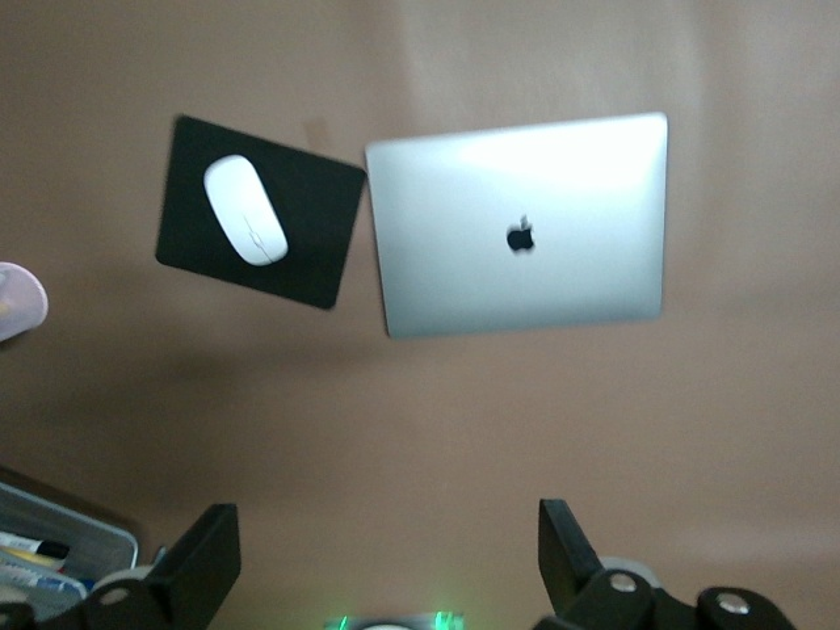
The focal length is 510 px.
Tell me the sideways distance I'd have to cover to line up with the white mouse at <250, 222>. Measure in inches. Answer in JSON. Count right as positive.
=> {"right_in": -6.7}
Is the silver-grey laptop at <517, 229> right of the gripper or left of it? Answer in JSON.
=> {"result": "right"}
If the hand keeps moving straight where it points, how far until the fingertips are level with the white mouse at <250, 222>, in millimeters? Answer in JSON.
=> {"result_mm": 376}
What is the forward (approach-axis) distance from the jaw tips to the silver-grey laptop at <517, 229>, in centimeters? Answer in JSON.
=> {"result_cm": 38.3}
